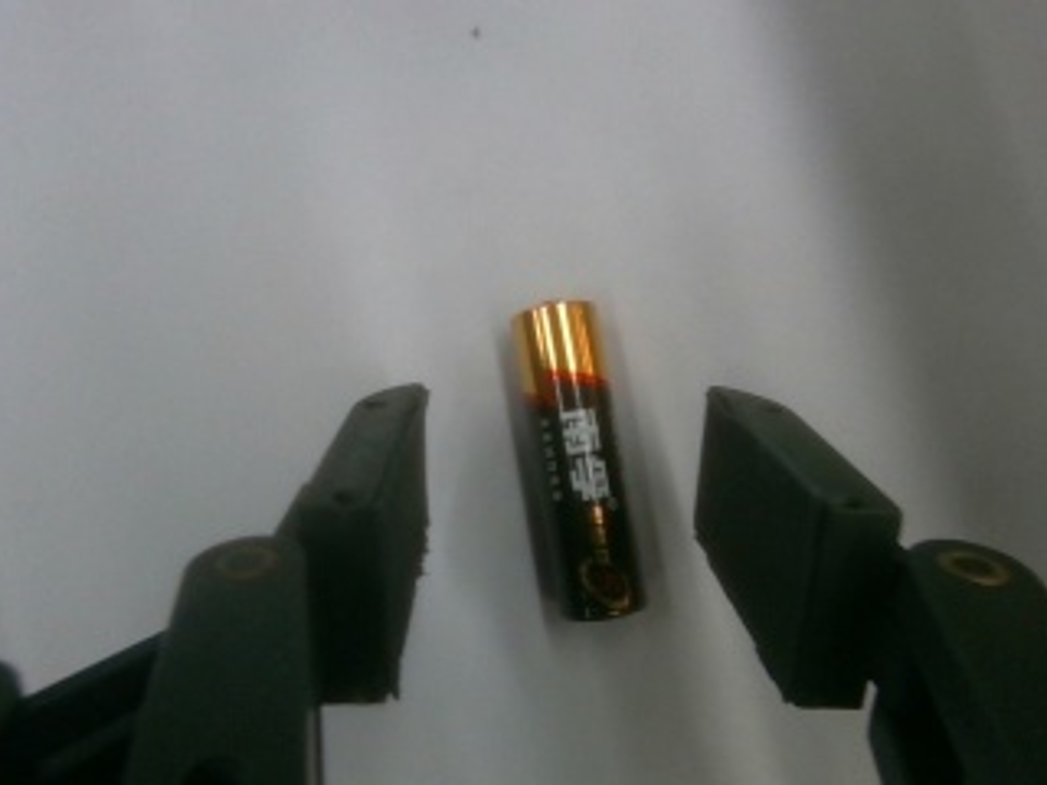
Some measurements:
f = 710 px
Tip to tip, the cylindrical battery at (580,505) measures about 4.8 cm.
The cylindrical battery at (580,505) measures 1.3 cm across.
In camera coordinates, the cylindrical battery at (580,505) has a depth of 10.6 cm.
